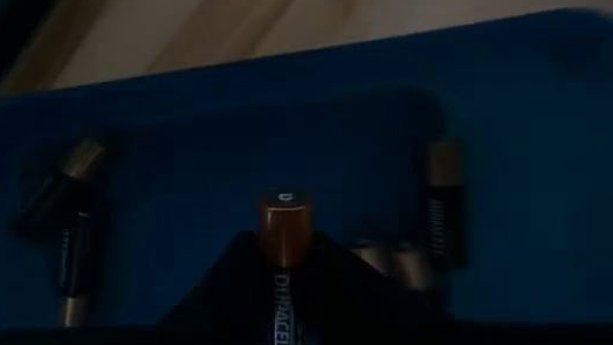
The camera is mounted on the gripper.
### Going by the image alone, is the copper-topped black battery at (50, 204) on the right or the left of the copper-and-black cylindrical battery at (284, 233)?
Left.

### The copper-and-black cylindrical battery at (284, 233) doesn't move, so does the copper-topped black battery at (50, 204) have to travel farther from the camera or closer to the camera to get to it?
Closer.

### width of the copper-topped black battery at (50, 204) more than 3 centimetres? Write 1 for yes and 0 for no.
0

